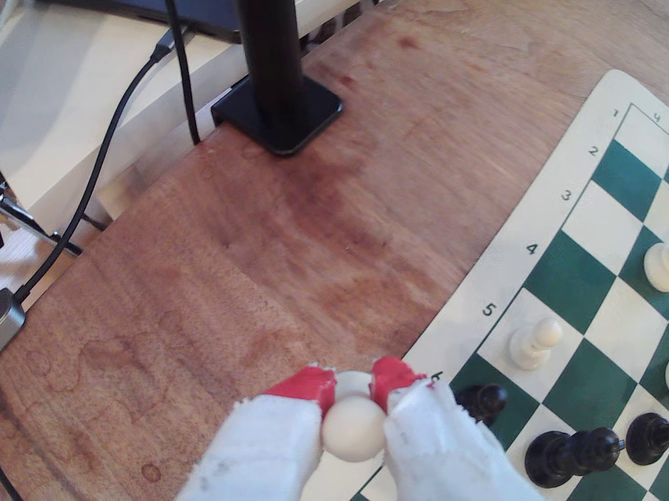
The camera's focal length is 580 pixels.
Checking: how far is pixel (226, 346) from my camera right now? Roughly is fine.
225mm
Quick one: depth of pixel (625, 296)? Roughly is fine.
235mm
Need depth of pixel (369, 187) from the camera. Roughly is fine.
257mm
